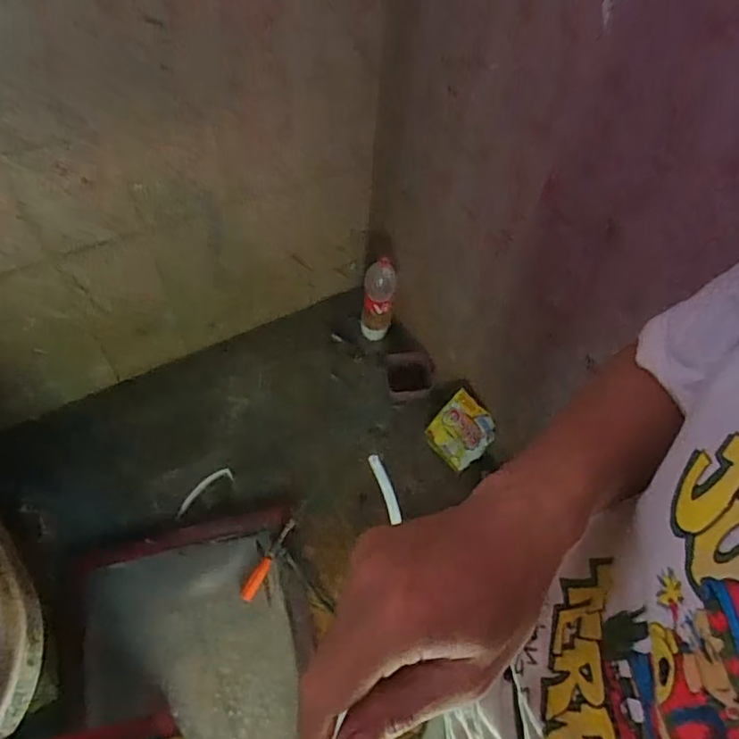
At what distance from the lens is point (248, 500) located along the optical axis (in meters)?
1.473

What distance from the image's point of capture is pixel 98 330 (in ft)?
4.634

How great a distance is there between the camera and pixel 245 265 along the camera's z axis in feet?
4.886

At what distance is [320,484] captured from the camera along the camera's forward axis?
1.500 meters

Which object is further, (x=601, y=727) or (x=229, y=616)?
(x=229, y=616)

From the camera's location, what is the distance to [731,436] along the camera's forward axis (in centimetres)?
25.6

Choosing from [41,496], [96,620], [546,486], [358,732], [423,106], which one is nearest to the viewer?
[358,732]

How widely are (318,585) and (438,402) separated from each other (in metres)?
0.537

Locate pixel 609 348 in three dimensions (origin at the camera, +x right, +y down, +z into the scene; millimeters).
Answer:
(388, -34, 924)

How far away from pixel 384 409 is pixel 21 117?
1.036 m

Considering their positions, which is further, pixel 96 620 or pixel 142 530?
pixel 142 530

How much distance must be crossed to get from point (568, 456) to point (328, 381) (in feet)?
4.219

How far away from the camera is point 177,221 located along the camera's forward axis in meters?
1.272

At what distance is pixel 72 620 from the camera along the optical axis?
1193 millimetres

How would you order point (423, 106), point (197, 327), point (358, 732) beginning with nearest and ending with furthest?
point (358, 732) < point (423, 106) < point (197, 327)

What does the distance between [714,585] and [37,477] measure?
145.6 centimetres

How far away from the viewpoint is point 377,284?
1495mm

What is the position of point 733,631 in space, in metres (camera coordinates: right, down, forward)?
(0.148, 0.107, 0.233)

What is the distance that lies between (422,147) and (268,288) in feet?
2.131

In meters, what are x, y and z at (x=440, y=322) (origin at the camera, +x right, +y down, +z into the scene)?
(0.174, -0.115, 1.398)

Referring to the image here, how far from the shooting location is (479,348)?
1.300 m

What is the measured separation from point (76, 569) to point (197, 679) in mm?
358
